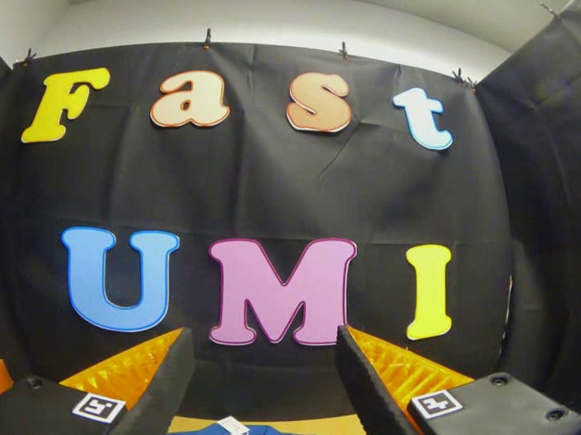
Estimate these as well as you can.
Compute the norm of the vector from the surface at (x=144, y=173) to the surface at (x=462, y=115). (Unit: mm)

1327

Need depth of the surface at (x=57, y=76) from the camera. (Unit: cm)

71.8

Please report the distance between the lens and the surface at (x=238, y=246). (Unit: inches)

30.9

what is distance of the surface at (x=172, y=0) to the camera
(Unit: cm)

178.2

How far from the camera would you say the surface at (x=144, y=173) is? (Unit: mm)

763

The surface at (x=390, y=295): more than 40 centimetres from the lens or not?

yep

